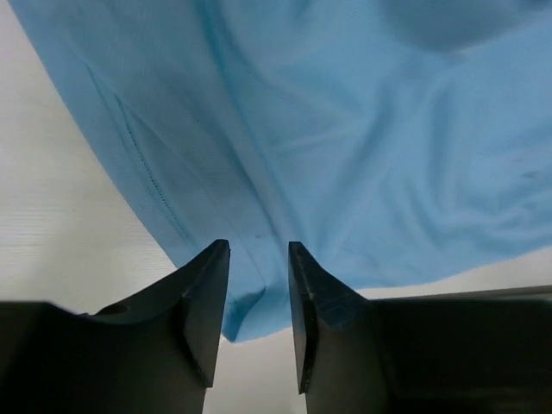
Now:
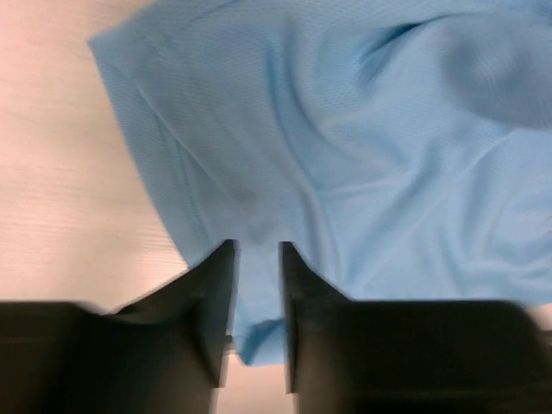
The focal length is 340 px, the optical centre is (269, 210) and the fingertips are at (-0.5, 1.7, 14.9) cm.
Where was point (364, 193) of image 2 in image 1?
[320, 145]
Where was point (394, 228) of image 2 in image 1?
[358, 182]
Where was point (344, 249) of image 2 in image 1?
[307, 210]
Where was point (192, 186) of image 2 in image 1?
[150, 165]
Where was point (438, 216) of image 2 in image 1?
[401, 165]
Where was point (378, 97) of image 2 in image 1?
[316, 30]
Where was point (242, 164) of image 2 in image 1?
[191, 123]
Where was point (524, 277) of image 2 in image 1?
[502, 227]
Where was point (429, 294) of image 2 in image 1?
[408, 254]
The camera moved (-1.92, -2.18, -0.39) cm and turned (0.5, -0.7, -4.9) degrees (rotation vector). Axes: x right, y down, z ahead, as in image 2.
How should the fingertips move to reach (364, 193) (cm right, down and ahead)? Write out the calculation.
Match in image 1: (320, 145)
Lens distortion: small
Without the rotation = (320, 145) rotated by (-0.5, 0.7, 4.9) degrees = (329, 153)
Parallax in y = 153 - 193 = -40 px
Pixels from centre = 153 - 210 = -57 px
Depth = (focal length * move down - pixels from centre * move ahead) / parallax = (340 * (-2.18) - (-57) * (-0.39)) / (-40) = (-741.2 - 22.23) / (-40) = -763.43 / (-40) = 19.1 cm
Right of the camera = (x - centre x) * depth / focal length = (364 - 269) * 19.1 / 340 = 5.3 cm
Down from the camera = (y - centre y) * depth / focal length = (193 - 210) * 19.1 / 340 = -1.0 cm
Offset = (right, down, depth) - fingertips = (5.3, -1.0, 19.1) - (-0.5, 1.7, 14.9) = (5.8, -2.7, 4.2) cm
Between the fingers? no
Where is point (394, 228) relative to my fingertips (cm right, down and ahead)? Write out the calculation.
Match in image 1: (358, 182)
Lens distortion: small
Without the rotation = (358, 182) rotated by (-0.5, 0.7, 4.9) degrees = (364, 193)
Parallax in y = 193 - 228 = -35 px
Pixels from centre = 193 - 210 = -17 px
Depth = (focal length * move down - pixels from centre * move ahead) / parallax = (340 * (-2.18) - (-17) * (-0.39)) / (-35) = (-741.2 - 6.63) / (-35) = -747.83 / (-35) = 21.4 cm
Right of the camera = (x - centre x) * depth / focal length = (394 - 269) * 21.4 / 340 = 7.9 cm
Down from the camera = (y - centre y) * depth / focal length = (228 - 210) * 21.4 / 340 = 1.1 cm
Offset = (right, down, depth) - fingertips = (7.9, 1.1, 21.4) - (-0.5, 1.7, 14.9) = (8.4, -0.6, 6.5) cm
Between the fingers? no
